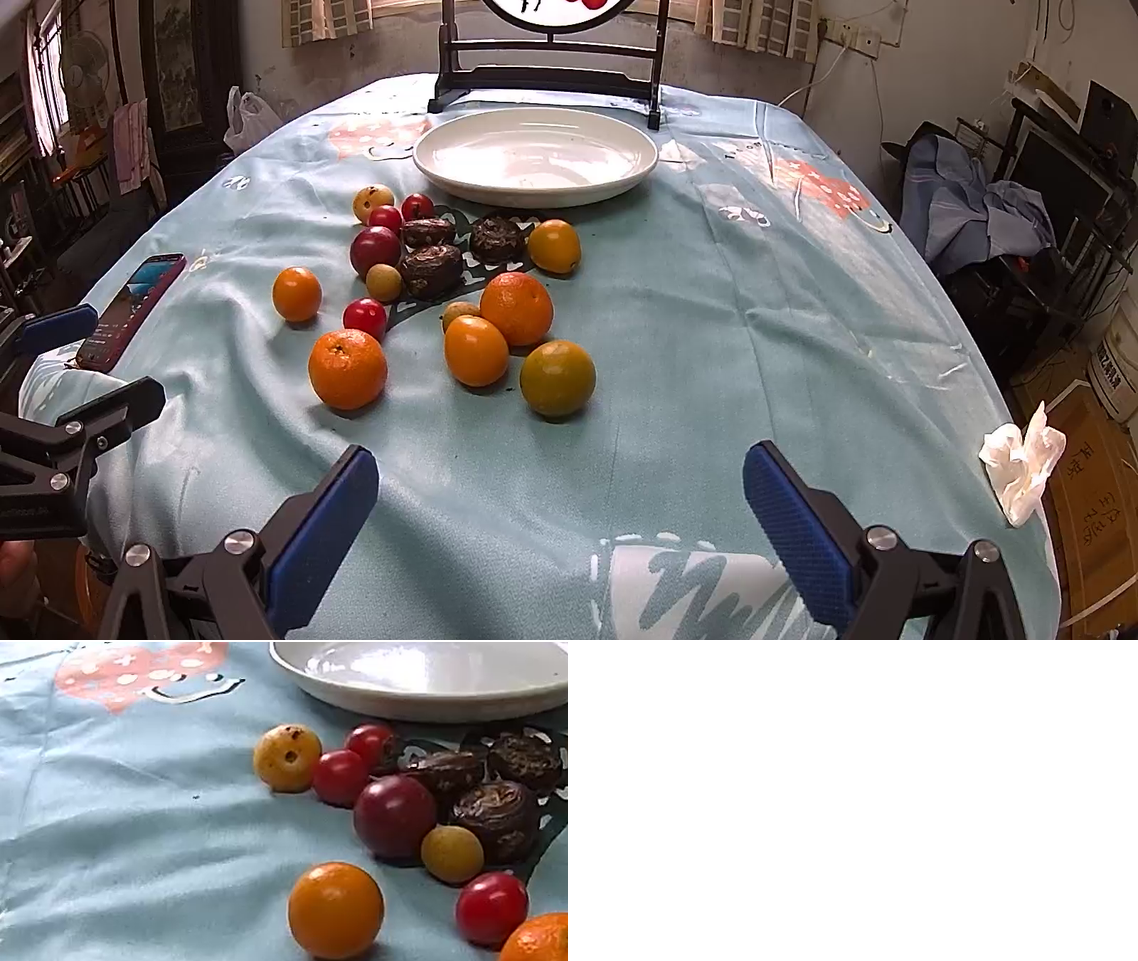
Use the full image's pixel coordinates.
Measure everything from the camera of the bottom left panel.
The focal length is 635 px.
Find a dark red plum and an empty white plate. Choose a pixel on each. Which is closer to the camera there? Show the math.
Dark red plum: at (395, 817), depth ≈ 28.5 cm
Empty white plate: at (441, 651), depth ≈ 47.9 cm
Compare the depths: 28.5 < 47.9
Answer: dark red plum
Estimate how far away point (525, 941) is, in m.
0.214
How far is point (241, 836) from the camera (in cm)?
32.3
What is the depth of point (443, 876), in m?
0.281
